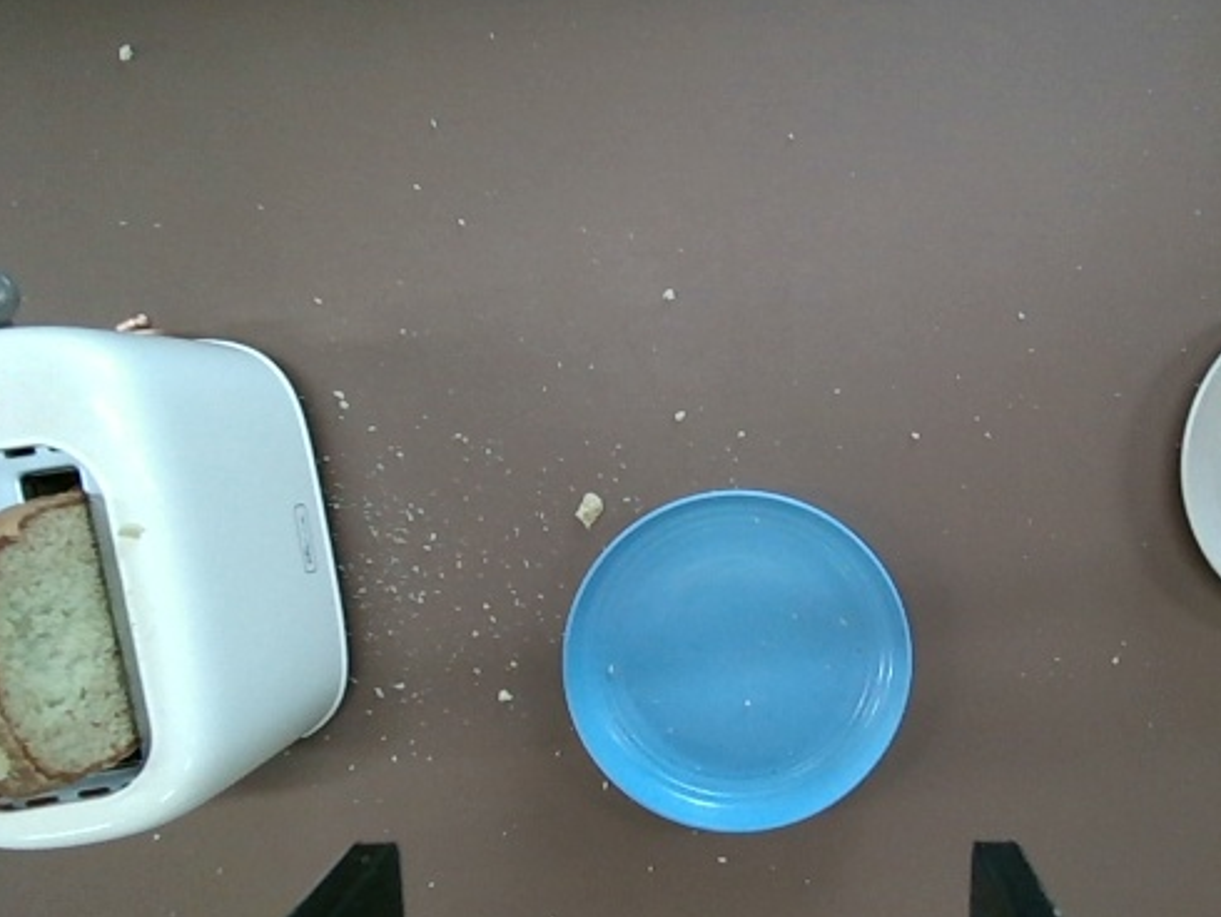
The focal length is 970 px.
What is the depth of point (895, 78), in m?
0.55
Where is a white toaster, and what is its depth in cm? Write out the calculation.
Location: (180, 432)
Opposite edges: (140, 334), (151, 827)
Apparent span = sqrt((151 - 140)^2 + (827 - 334)^2) = 493 px
True span ≈ 21.6 cm
Depth = focal length * true span / apparent span = 970 * 21.6 / 493 = 42.5 cm
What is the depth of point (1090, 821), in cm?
58.3
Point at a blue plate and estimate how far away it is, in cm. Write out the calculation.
Location: (738, 656)
Opposite edges: (564, 661), (910, 661)
Apparent span = 910 - 564 = 346 px
True span ≈ 19.7 cm
Depth = focal length * true span / apparent span = 970 * 19.7 / 346 = 55.2 cm
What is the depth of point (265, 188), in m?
0.54
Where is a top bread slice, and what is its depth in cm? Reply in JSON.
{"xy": [36, 681], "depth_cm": 35.6}
